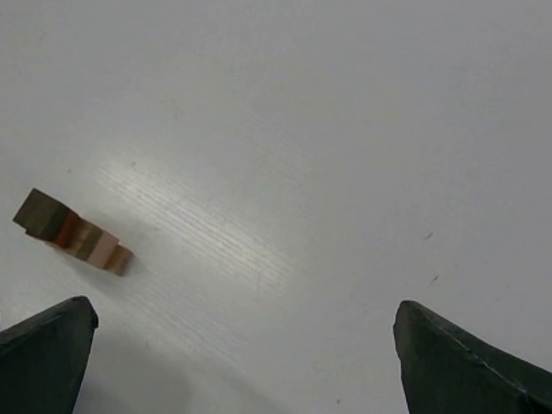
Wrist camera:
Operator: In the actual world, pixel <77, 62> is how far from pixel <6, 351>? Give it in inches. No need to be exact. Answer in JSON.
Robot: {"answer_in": 20}
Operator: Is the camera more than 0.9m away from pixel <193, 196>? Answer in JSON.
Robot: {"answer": false}
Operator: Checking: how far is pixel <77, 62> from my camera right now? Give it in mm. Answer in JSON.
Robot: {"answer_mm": 540}
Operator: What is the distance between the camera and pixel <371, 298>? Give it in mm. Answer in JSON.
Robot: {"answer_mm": 425}
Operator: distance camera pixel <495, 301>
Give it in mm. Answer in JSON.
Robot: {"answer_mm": 413}
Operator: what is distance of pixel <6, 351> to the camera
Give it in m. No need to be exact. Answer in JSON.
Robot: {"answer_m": 0.10}
